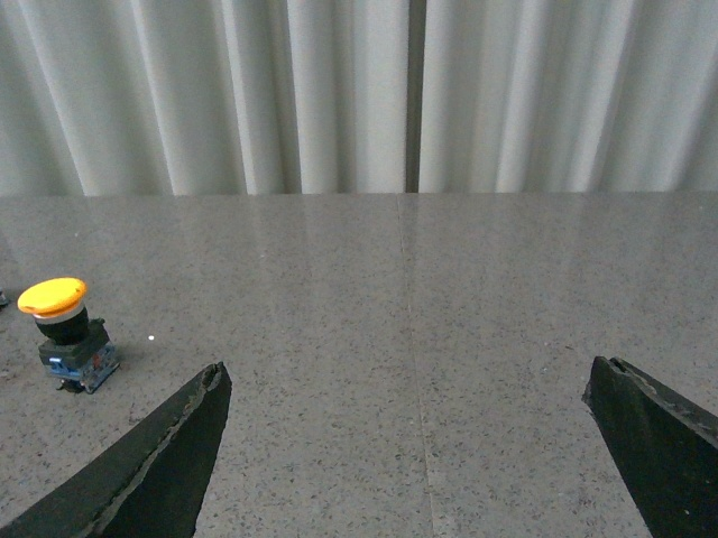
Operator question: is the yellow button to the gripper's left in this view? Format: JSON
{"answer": true}
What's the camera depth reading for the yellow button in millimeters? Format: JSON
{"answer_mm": 282}
